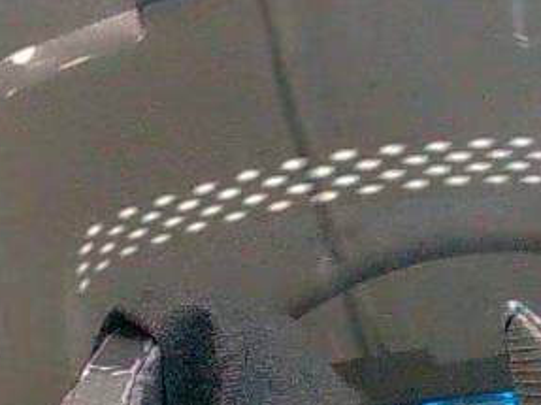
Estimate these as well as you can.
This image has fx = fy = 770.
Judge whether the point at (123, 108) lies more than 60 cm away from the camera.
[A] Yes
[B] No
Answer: B
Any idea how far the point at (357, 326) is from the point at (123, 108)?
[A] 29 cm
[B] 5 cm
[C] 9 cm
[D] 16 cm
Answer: D
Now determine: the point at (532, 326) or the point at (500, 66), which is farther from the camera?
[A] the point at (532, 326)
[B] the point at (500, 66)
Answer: B
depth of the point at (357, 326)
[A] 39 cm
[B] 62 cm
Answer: A
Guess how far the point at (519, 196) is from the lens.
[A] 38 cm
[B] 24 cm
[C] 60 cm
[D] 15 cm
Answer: A
